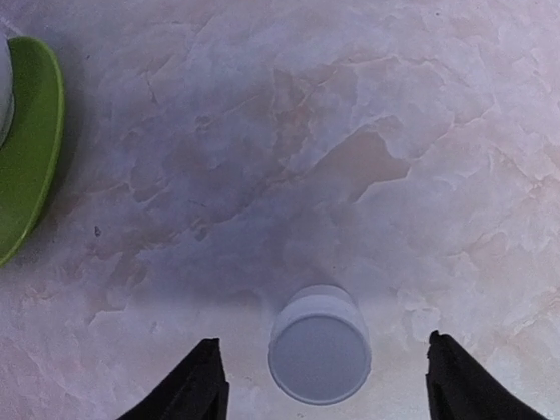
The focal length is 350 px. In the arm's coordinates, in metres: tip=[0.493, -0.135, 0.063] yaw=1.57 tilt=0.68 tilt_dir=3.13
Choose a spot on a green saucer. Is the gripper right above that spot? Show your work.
Green saucer: pixel (30, 149)
Where the gripper would land: (326, 355)
Offset right in the picture ≈ -0.169 m
Offset up in the picture ≈ 0.085 m
Picture right, in the arm's axes = (cos(yaw), sin(yaw)) = (cos(1.57), sin(1.57)) = (0.001, 1.000)
Picture up, in the arm's axes = (-sin(yaw), cos(yaw)) = (-1.000, 0.001)
Move = offset right × picture right + offset up × picture up = -0.169 × (0.001, 1.000) + 0.085 × (-1.000, 0.001) = (-0.085, -0.169) m
Target = tip + move = (0.493, -0.135) + (-0.085, -0.169) = (0.408, -0.304) m
Distance to move = √((-0.085)² + (-0.169)²) = 0.189 m
Lined up (within 0.02 m)? 0.189 ≥ 0.02, so no
